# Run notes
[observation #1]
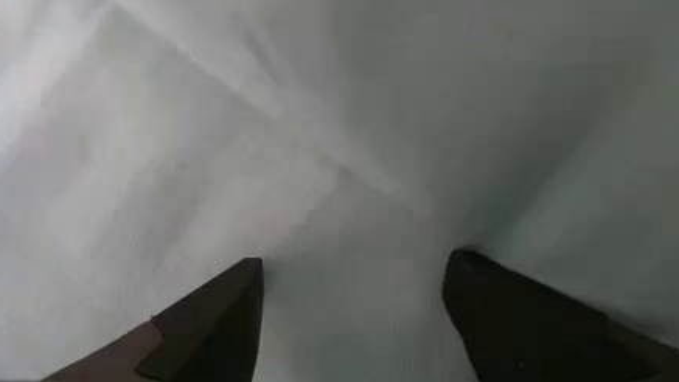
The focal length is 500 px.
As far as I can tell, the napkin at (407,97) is one hundred five millimetres from the camera.
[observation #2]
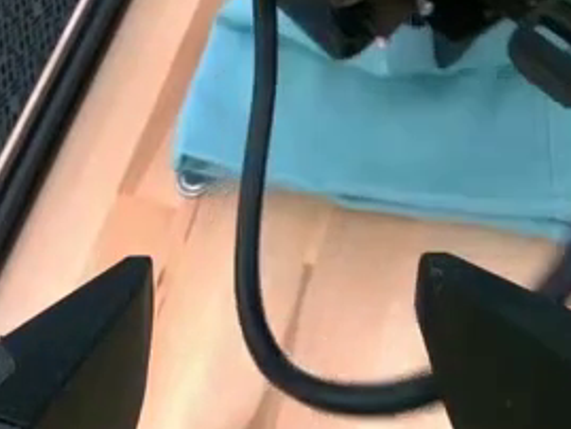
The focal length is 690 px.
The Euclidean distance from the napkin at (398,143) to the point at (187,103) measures one hundred thirty millimetres.
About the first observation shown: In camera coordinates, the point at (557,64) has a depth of ninety-nine millimetres.
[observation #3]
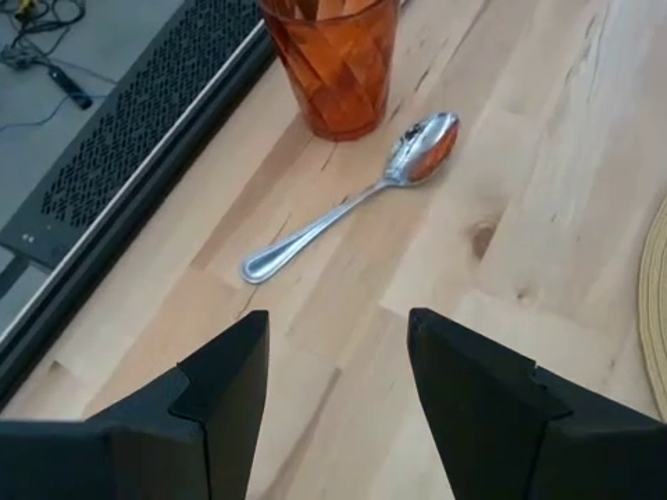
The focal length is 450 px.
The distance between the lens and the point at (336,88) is three hundred two millimetres.
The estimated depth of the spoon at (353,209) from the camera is three hundred twenty-two millimetres.
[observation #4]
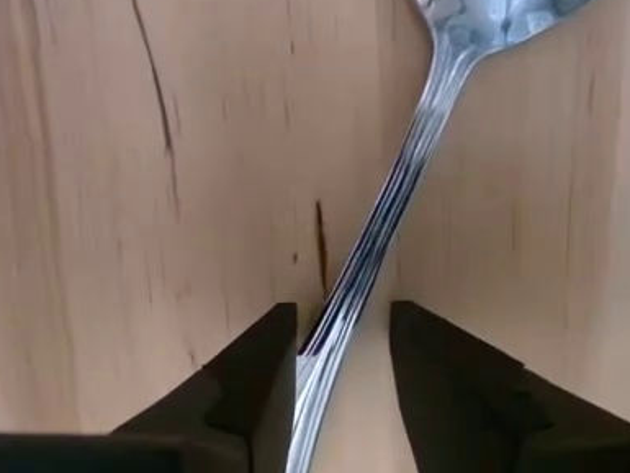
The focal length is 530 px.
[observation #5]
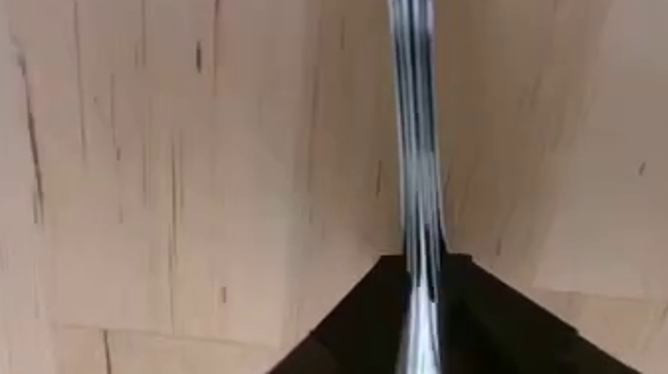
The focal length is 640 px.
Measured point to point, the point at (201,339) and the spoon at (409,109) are fifty-nine millimetres apart.
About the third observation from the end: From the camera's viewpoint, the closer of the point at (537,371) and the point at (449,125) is the point at (537,371).
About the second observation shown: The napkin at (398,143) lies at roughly three hundred eighty-nine millimetres from the camera.
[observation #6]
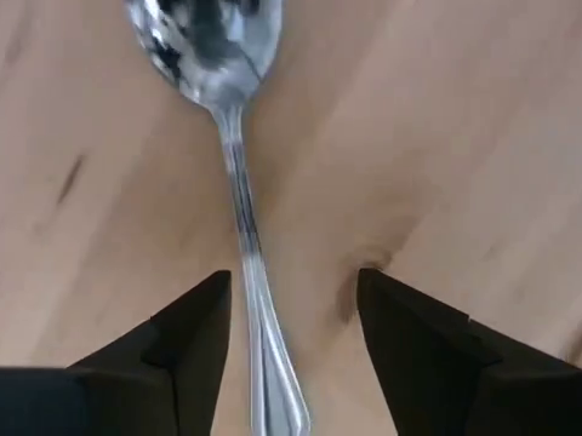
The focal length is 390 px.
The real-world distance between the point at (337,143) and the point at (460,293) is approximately sixty-six millimetres.
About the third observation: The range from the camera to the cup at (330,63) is two hundred eighty-two millimetres.
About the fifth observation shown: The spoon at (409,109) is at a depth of ninety-six millimetres.
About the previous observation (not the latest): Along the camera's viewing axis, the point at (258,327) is one hundred nineteen millimetres out.
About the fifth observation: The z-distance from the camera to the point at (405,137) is ninety-nine millimetres.
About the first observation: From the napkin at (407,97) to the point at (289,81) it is twenty-six millimetres.
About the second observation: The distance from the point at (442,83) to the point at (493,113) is thirty-four millimetres.
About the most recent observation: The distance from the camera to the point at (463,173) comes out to one hundred twenty-five millimetres.
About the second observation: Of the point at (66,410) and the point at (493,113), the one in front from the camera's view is the point at (66,410).
